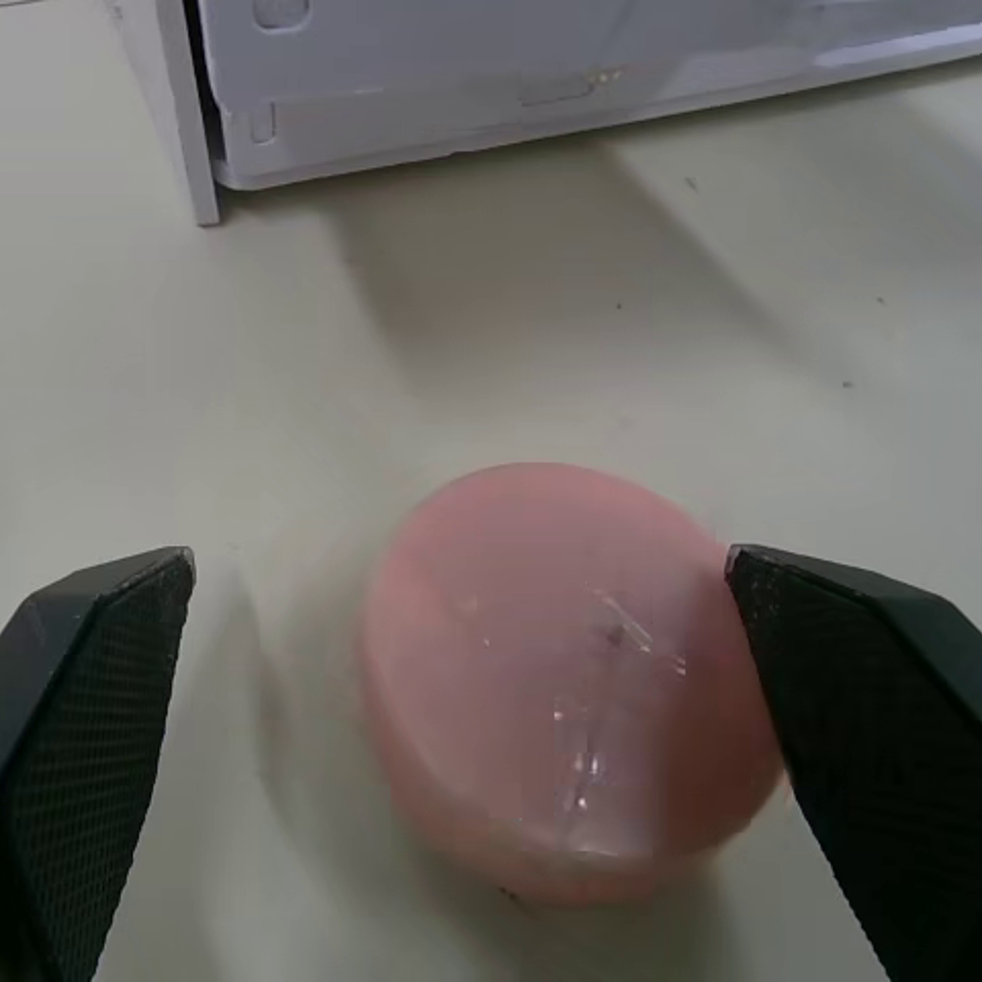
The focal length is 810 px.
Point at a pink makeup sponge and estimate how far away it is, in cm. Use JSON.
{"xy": [575, 741], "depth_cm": 8.5}
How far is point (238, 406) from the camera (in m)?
0.143
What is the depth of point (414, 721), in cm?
8.8
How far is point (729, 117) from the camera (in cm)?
20.5
